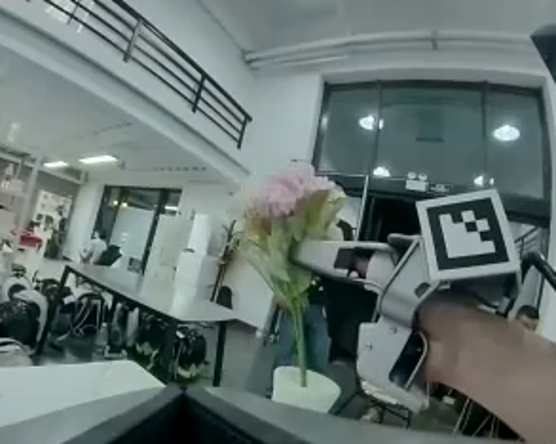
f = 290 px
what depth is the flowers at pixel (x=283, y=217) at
Looks like 29 centimeters.
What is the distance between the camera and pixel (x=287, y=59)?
471 centimeters.
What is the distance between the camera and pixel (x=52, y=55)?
Somewhere near 189 centimeters.
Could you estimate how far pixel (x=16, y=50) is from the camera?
Around 159 centimeters.
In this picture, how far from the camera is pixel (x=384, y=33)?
The depth is 401 centimeters.
